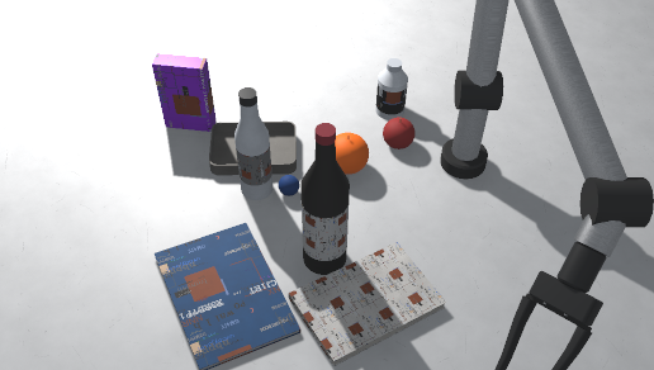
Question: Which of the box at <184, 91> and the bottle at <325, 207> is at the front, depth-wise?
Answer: the bottle

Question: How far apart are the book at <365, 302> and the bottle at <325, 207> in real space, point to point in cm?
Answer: 18.6 cm

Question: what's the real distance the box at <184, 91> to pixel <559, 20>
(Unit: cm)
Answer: 71.5 cm

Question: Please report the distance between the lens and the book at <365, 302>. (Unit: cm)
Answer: 116.6 cm

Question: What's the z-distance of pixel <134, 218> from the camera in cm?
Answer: 130.8 cm

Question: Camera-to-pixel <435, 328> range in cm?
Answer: 115.0 cm

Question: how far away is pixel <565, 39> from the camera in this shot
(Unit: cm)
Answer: 101.2 cm

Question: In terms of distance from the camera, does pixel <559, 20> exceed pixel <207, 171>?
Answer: no

